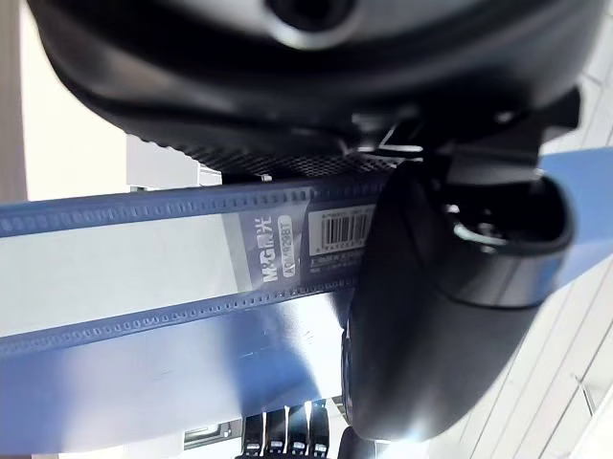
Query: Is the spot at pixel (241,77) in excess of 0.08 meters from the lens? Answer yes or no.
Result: no
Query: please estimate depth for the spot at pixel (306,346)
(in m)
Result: about 0.113 meters
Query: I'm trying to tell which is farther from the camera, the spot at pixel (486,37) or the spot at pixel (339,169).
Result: the spot at pixel (339,169)
